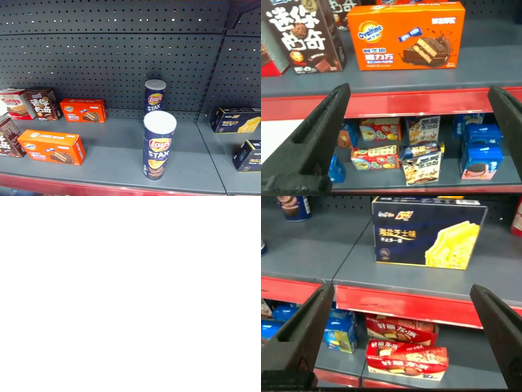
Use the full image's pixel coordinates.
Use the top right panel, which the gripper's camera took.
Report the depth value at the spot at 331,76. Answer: Looks like 332 mm.
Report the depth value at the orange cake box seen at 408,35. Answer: Looks like 281 mm.
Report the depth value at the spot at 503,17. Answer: Looks like 475 mm.
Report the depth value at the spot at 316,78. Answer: Looks like 331 mm.
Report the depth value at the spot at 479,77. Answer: Looks like 292 mm.
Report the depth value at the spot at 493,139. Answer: Looks like 529 mm.
